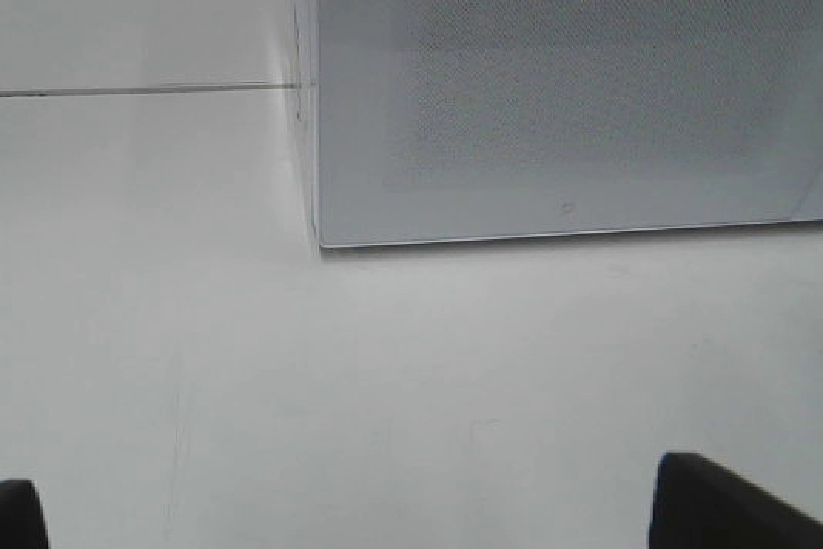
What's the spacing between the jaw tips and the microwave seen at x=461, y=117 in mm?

About 387 millimetres

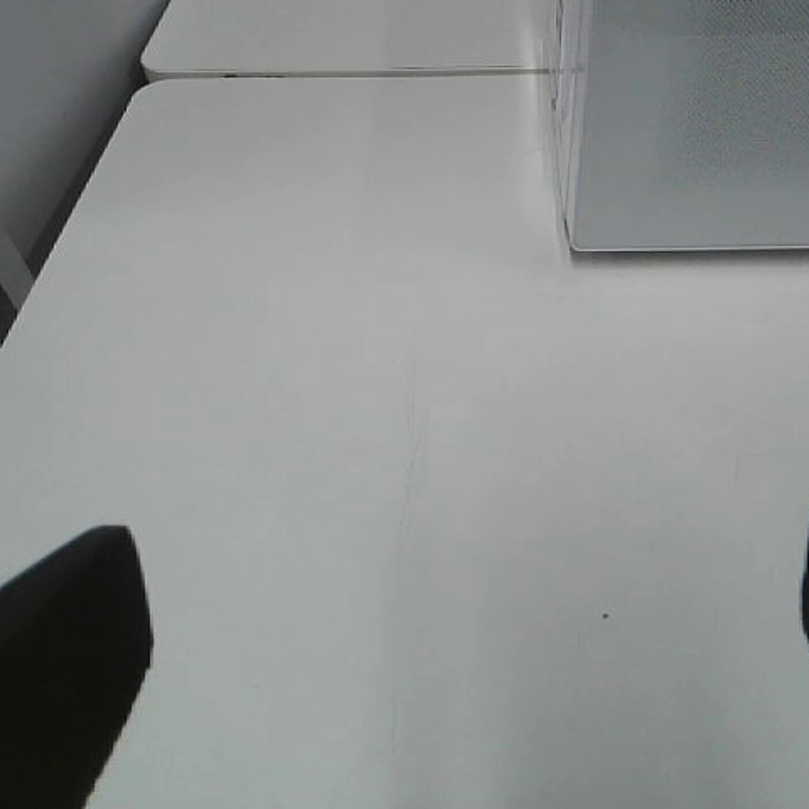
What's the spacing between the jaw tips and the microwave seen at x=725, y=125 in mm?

About 404 millimetres

